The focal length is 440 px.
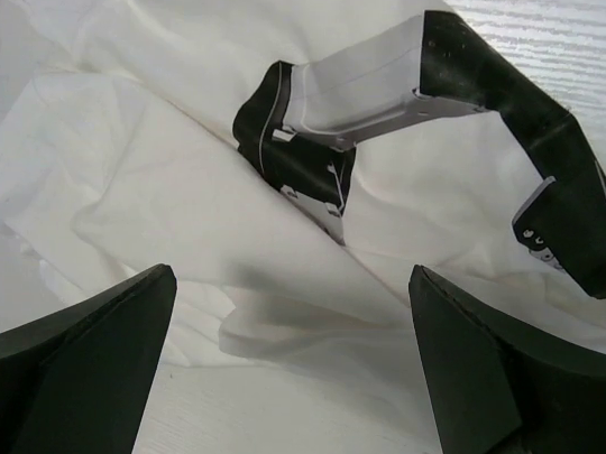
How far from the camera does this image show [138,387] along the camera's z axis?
12.1 cm

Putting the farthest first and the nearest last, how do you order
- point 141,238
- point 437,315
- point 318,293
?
point 141,238, point 318,293, point 437,315

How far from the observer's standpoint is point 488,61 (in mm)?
156

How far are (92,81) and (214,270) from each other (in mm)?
151

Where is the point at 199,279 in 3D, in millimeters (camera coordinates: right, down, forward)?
(-49, 25, 207)

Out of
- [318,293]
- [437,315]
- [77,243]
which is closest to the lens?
[437,315]

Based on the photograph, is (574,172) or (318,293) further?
(318,293)

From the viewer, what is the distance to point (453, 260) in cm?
17.9

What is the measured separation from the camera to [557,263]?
0.485 ft

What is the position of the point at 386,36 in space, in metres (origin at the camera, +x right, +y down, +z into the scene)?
(0.031, -0.072, 0.164)

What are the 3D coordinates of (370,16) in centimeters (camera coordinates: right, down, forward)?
(2.6, -8.0, 16.5)

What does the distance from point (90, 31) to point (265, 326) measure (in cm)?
20.3

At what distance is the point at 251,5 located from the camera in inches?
7.59

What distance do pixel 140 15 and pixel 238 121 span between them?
10.1 centimetres

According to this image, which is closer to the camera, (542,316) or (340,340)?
(542,316)

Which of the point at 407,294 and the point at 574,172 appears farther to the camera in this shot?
the point at 407,294

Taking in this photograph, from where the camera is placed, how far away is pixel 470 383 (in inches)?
3.73

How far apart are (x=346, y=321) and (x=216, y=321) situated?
0.12 metres

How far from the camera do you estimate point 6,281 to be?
0.36 meters

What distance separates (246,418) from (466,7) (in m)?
0.25

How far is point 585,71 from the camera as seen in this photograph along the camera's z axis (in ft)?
0.55

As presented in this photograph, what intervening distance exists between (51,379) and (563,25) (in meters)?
0.20

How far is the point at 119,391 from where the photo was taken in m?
0.11
